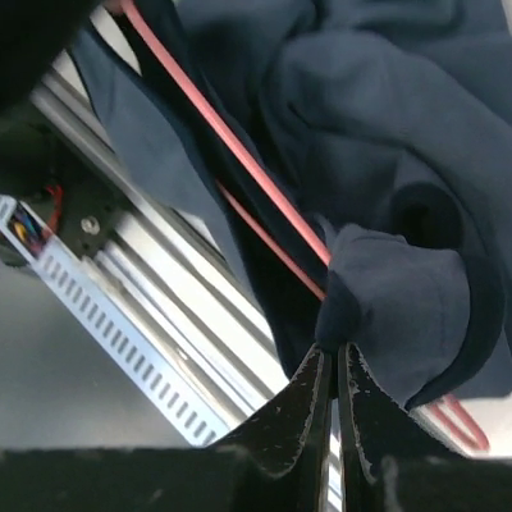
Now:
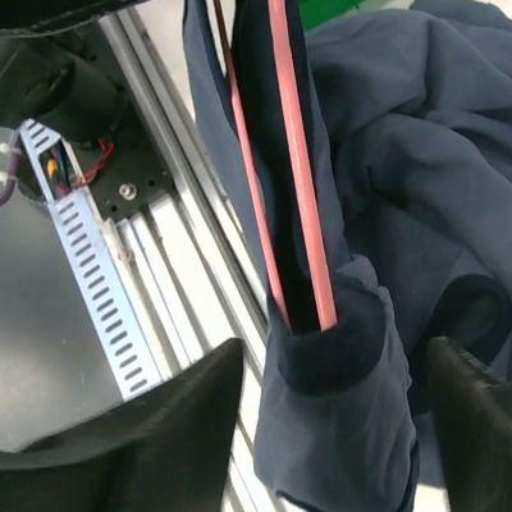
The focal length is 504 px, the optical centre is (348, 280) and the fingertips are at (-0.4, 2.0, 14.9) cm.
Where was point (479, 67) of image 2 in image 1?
out of view
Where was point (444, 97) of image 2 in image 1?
out of view
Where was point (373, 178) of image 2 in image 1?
[299, 114]
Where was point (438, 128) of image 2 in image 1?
[337, 35]
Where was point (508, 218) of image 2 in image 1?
[436, 98]
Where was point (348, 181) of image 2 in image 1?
[278, 128]
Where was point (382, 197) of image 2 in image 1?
[317, 130]
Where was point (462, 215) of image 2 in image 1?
[388, 116]
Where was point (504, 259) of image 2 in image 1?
[446, 143]
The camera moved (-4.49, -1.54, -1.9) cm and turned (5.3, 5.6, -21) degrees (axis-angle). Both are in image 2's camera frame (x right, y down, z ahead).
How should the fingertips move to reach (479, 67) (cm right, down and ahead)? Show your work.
Same point in image 1: out of view, so can't triangulate
Depth by eye: about 30.2 cm
Right of the camera: about 8.0 cm
Down from the camera: about -12.9 cm
Offset = (right, down, depth) - fingertips = (8.0, -12.9, 30.2) - (-0.4, 2.0, 14.9) = (8.4, -14.9, 15.3) cm
Between the fingers? no
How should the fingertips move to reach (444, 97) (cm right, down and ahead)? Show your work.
Same point in image 1: out of view, so can't triangulate
Depth by eye: about 31.8 cm
Right of the camera: about 6.2 cm
Down from the camera: about -11.6 cm
Offset = (right, down, depth) - fingertips = (6.2, -11.6, 31.8) - (-0.4, 2.0, 14.9) = (6.6, -13.6, 16.9) cm
Between the fingers? no
